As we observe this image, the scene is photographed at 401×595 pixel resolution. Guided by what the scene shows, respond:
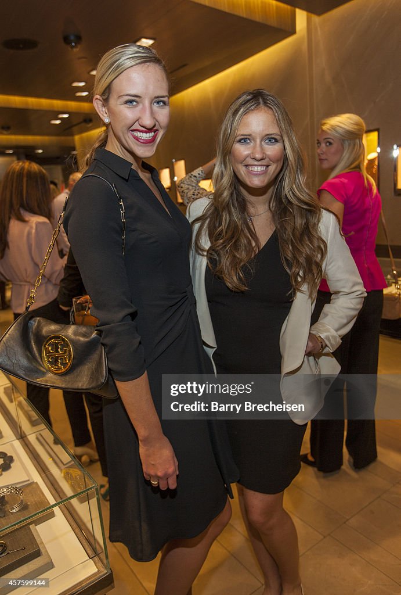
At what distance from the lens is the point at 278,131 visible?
143 centimetres

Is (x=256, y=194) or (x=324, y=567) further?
(x=324, y=567)

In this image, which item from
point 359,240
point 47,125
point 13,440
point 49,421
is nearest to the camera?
point 13,440

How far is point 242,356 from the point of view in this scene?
4.78 ft

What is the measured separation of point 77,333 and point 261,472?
79 cm

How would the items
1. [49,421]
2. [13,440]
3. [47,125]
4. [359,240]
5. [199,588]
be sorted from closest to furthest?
[13,440] → [199,588] → [359,240] → [49,421] → [47,125]

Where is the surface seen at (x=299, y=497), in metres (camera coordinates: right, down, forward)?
(0.52, 1.05, 2.32)

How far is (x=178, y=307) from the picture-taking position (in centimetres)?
123

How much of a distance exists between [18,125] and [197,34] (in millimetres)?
5161

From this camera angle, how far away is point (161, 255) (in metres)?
1.12

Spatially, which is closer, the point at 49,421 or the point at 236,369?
the point at 236,369

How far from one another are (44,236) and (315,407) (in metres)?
1.81

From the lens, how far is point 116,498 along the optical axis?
1331 mm

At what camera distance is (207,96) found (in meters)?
6.29

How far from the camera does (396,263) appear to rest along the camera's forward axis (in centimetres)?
394

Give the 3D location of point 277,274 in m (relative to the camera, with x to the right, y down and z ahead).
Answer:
(0.25, -0.07, 1.44)

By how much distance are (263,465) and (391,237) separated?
3211 mm

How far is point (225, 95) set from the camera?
597 cm

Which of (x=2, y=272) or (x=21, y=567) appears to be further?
(x=2, y=272)

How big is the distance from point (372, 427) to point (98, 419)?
1527 mm

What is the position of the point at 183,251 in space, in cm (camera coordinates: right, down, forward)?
(-5, -13, 123)

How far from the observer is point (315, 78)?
14.9 feet

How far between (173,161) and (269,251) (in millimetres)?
6179
